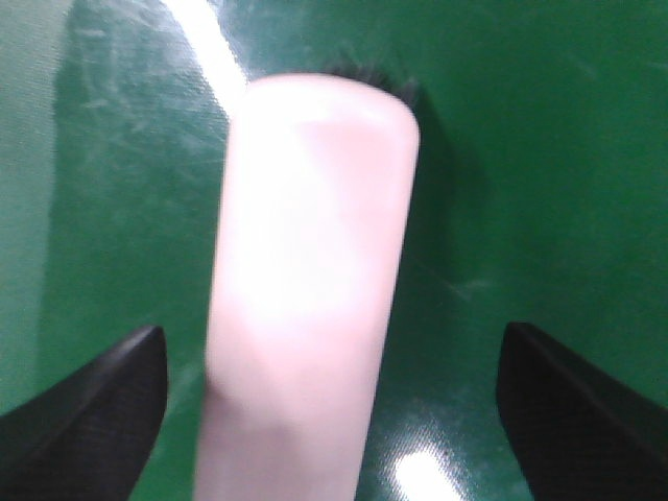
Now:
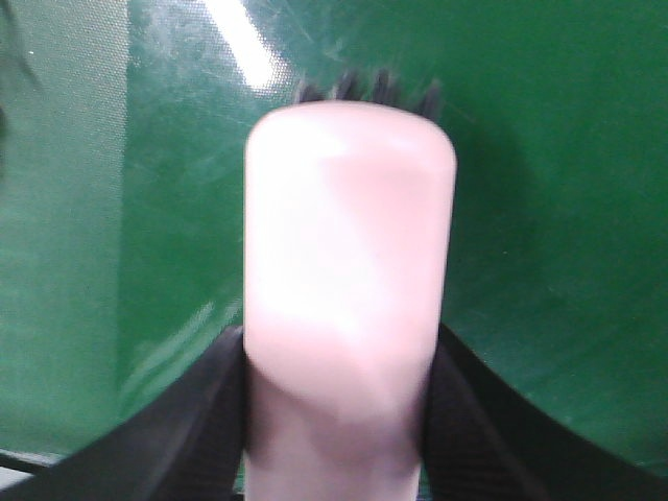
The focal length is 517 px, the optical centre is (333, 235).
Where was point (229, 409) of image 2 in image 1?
on the gripper
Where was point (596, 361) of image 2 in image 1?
out of view
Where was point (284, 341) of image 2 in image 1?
moved
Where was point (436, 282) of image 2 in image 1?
moved
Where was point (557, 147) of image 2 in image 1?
[567, 336]
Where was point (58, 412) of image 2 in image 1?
out of view
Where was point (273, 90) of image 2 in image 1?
hidden
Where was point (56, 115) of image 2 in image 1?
out of view
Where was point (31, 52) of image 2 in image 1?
out of view
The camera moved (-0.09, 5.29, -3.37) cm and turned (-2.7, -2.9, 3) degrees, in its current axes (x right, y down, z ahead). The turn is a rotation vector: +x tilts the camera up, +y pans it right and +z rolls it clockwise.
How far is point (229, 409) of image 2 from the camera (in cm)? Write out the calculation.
Match in image 1: it moves with the camera, so can't triangulate
Depth by eye ≈ 10.3 cm
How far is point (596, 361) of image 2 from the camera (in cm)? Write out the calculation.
Match in image 1: out of view, so can't triangulate
Depth by eye ≈ 22.3 cm
